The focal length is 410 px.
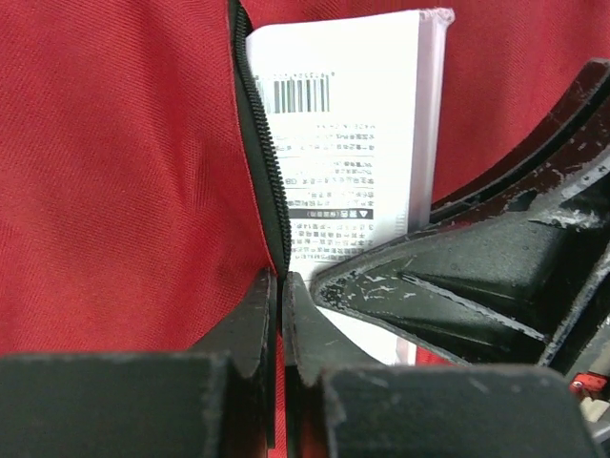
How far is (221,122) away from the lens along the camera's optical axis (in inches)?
5.68

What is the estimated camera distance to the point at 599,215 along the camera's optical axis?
4.59 inches

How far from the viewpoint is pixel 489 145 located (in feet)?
0.722

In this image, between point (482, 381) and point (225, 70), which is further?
point (225, 70)

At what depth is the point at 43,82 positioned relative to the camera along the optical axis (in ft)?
0.435

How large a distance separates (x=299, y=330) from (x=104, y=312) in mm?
105

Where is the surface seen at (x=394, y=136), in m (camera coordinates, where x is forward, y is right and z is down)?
(0.140, 0.030, -0.031)

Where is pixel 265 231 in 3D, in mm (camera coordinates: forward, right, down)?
(148, -14, 1)

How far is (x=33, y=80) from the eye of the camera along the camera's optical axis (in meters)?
0.131

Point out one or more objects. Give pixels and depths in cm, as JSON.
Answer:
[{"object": "black zipper", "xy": [264, 142], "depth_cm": 14.1}]

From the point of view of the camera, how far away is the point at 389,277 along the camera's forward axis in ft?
0.494

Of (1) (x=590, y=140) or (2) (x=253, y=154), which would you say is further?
(2) (x=253, y=154)

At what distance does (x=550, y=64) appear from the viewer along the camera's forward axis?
0.730 ft

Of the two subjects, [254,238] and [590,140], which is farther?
[254,238]

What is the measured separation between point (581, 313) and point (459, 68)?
0.128m

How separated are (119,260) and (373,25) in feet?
0.399

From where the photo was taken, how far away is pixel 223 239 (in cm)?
16.0
